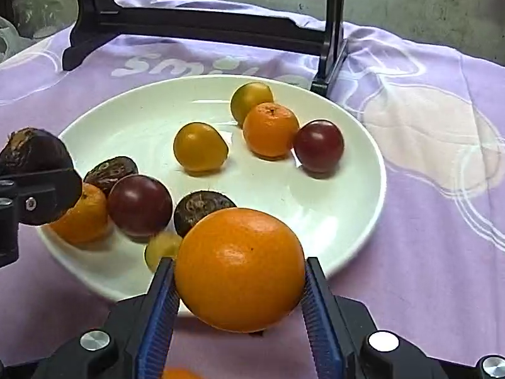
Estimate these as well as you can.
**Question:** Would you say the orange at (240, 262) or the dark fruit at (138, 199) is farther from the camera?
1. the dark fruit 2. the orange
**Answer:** 1

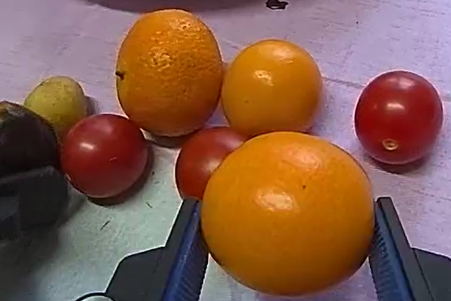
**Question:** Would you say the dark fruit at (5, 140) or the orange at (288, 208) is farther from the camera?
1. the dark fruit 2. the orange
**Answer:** 1

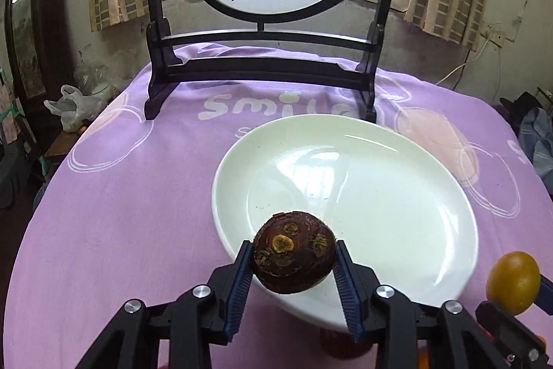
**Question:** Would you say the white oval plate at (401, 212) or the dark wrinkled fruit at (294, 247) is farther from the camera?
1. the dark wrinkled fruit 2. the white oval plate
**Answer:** 2

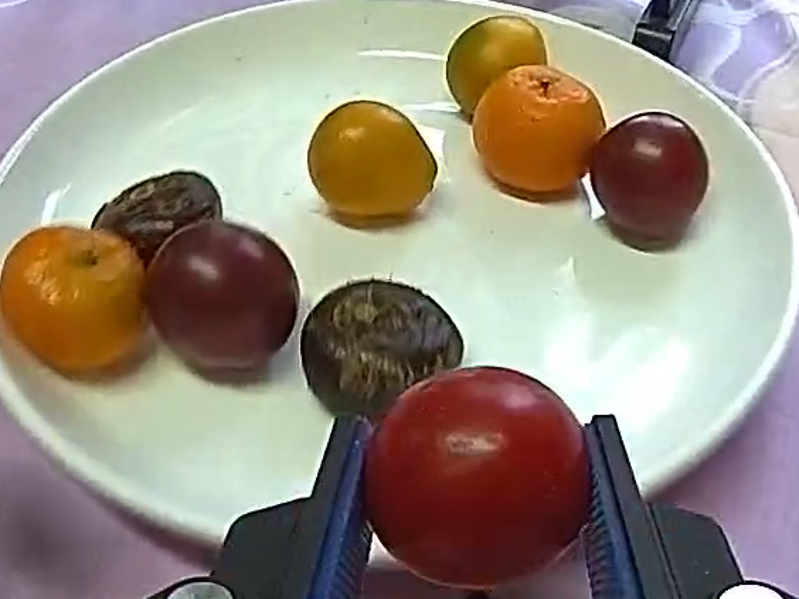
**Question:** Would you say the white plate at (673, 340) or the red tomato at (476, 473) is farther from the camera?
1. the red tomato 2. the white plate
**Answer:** 2

